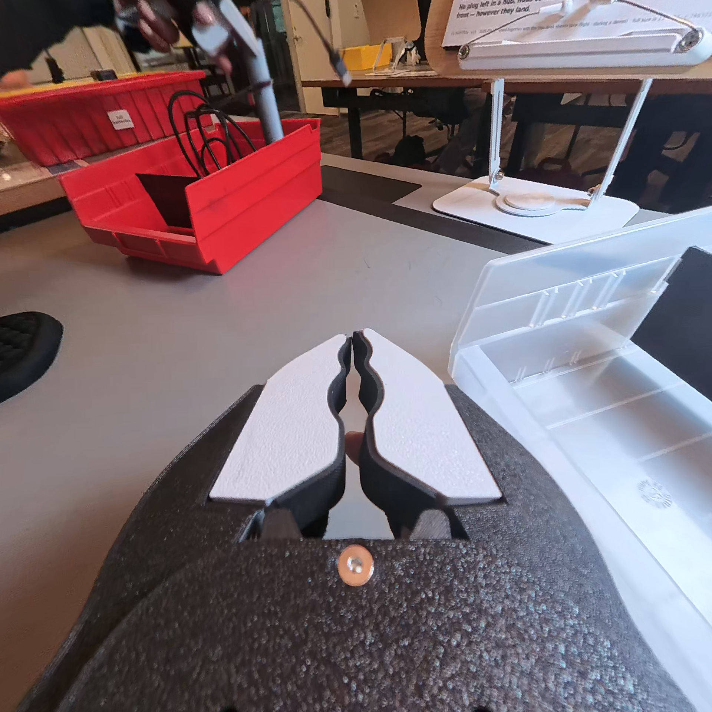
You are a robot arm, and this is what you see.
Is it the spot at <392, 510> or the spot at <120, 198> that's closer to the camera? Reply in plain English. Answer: That would be the spot at <392, 510>.
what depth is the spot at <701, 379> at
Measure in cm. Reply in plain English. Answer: Estimated at 19.1 cm.
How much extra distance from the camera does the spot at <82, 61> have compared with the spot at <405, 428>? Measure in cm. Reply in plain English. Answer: My estimate is 438.0 cm.
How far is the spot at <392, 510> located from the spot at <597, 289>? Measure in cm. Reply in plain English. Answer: That's roughly 19.5 cm.
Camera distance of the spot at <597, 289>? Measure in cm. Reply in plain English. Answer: That's 18.4 cm.
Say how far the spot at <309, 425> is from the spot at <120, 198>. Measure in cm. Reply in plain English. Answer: Around 51.3 cm.
